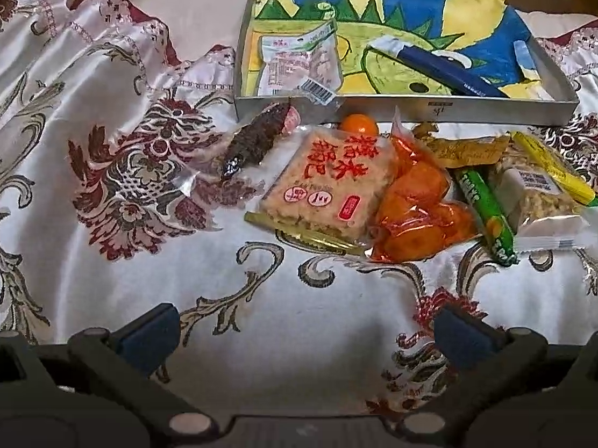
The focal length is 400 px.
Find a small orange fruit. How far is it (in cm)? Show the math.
Location: (359, 123)
Endpoints: (341, 123), (377, 126)
Size in the image = √((377 - 341)² + (126 - 123)²) = 36 px
Real size ≈ 3.1 cm
Depth = focal length × real size / size in the image = 400 × 3.1 / 36 = 34.4 cm
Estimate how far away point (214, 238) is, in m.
0.248
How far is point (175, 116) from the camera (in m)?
0.339
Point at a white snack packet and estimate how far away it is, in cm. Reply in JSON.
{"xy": [300, 62], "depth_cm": 39.8}
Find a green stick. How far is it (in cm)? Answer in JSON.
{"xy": [488, 209], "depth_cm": 24.1}
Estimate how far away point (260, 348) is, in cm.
17.7
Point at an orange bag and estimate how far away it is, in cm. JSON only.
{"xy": [418, 209], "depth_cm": 22.9}
